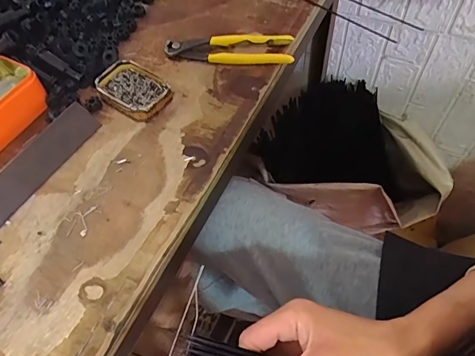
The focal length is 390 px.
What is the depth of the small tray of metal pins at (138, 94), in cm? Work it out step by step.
Edge pixels: (102, 72), (162, 109)
True span parallel to the image plane ~ 8.6 cm
Span in pixels = sqrt((162 - 102)**2 + (109 - 72)**2) = 70 px
Depth = focal length * true span / span in pixels = 390 * 8.6 / 70 = 47.9 cm
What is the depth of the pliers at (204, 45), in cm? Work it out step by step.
Edge pixels: (167, 56), (293, 56)
True span parallel to the image plane ~ 16.4 cm
Span in pixels = 293 - 167 = 126 px
Depth = focal length * true span / span in pixels = 390 * 16.4 / 126 = 50.8 cm
